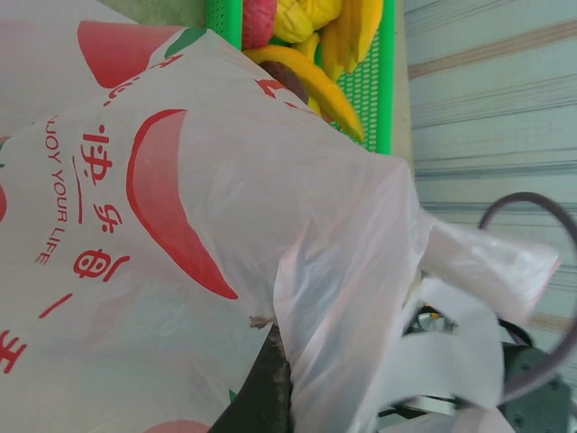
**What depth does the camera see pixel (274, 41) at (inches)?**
The depth is 17.4 inches.

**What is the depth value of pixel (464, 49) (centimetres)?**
About 67.5 centimetres from the camera.

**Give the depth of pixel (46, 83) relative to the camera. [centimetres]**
I'd estimate 25.6 centimetres.

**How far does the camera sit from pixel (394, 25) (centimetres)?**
That's 46.4 centimetres.

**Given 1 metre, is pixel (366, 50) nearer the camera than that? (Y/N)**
Y.

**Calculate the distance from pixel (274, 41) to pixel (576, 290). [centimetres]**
Around 67.4 centimetres, point to point.

